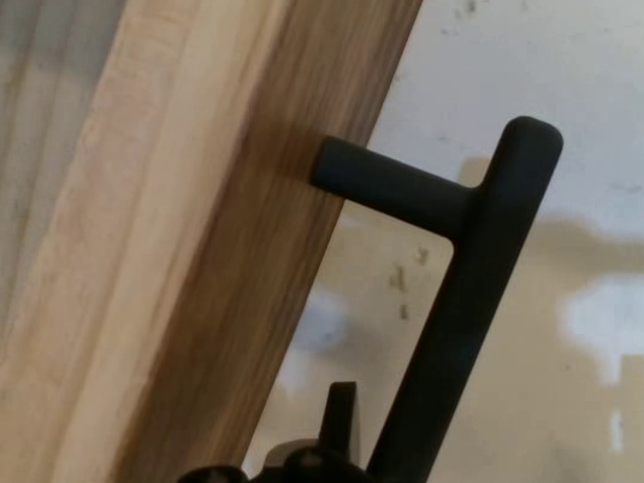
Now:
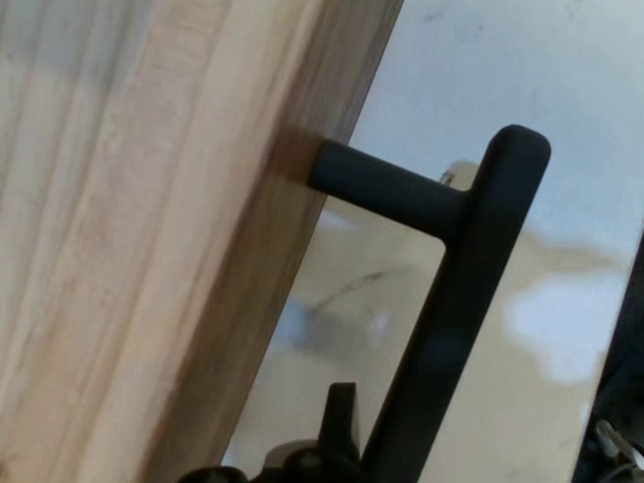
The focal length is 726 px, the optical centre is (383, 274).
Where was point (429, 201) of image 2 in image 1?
moved
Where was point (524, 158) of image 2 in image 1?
moved
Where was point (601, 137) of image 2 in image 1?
out of view
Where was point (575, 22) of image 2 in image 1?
out of view
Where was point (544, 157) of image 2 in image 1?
moved
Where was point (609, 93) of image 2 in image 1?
out of view
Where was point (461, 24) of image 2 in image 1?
out of view
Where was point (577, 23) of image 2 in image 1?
out of view
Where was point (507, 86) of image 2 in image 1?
out of view
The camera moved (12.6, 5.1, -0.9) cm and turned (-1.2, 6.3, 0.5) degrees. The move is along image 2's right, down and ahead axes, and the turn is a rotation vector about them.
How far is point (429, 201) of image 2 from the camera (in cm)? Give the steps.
In image 1: it moved, so can't triangulate
Depth by eye ≈ 17.0 cm
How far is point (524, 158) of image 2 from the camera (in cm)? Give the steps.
In image 1: it moved, so can't triangulate
Depth by eye ≈ 16.6 cm
